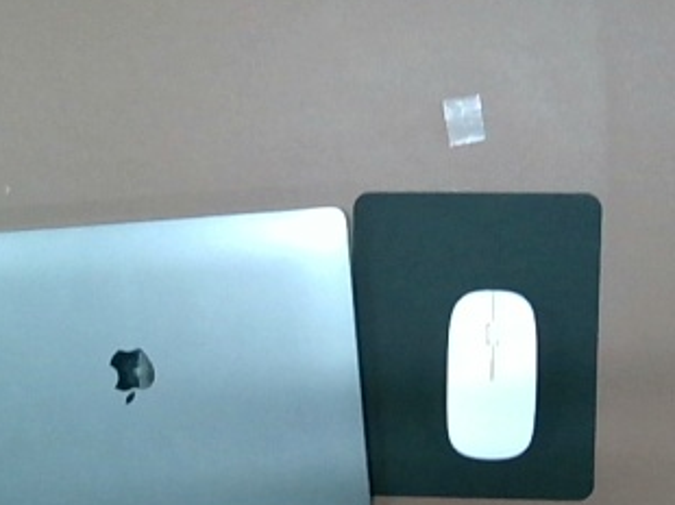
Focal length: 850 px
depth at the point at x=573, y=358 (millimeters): 549
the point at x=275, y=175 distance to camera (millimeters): 570
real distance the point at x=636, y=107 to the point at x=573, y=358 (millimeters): 168
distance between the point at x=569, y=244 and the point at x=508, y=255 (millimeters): 40
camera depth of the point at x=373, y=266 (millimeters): 564
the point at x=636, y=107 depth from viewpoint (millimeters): 533
